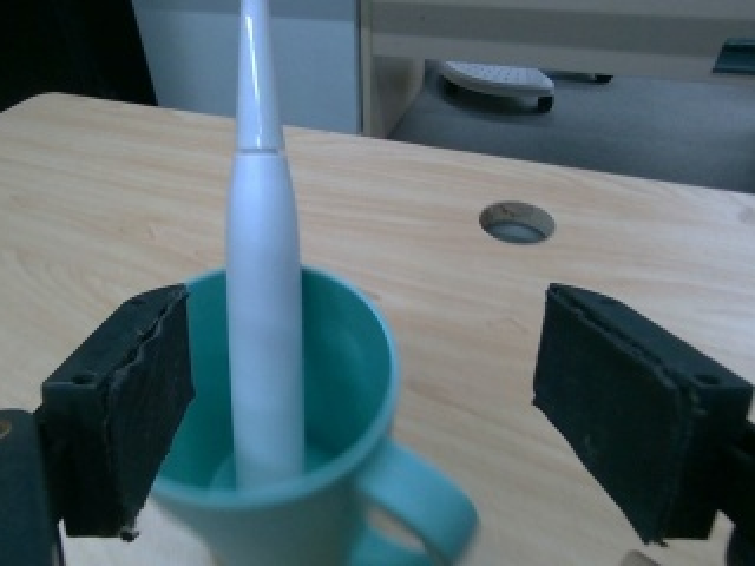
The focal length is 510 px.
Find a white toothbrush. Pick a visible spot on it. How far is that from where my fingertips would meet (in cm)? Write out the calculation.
Where the fingertips would meet: pixel (360, 312), depth ≈ 11.2 cm
White toothbrush: pixel (263, 293), depth ≈ 15.5 cm
Forward = object depth - fingertip depth = 15.5 - 11.2 = 4.3 cm
Right of the fingertips ≈ -2.6 cm
Down from the fingertips ≈ -0.3 cm
Straight-line distance = sqrt(forward^2 + right^2 + down^2) = sqrt(4.3^2 + (-2.6)^2 + (-0.3)^2) = 5.0 cm
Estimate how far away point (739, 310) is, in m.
0.280
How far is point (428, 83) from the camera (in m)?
1.953
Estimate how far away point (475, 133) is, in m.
1.649
